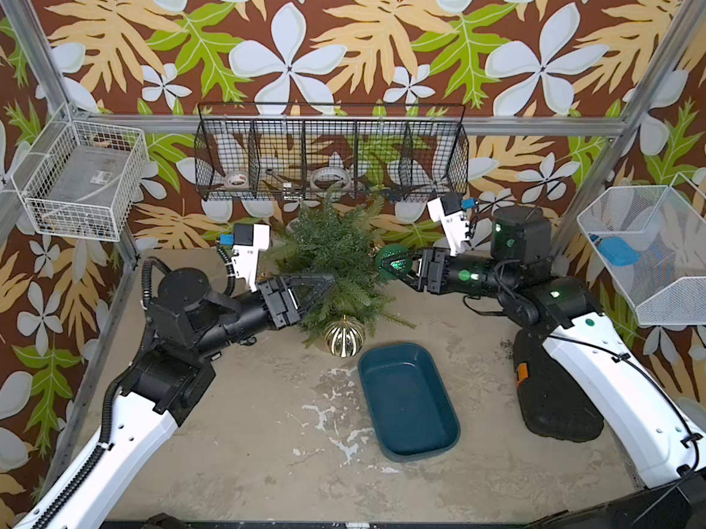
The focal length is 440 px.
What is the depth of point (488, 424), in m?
0.926
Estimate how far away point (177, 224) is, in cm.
120.3
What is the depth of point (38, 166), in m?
0.810
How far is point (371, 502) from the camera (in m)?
0.828
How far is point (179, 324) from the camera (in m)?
0.471
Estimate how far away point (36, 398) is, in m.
0.867
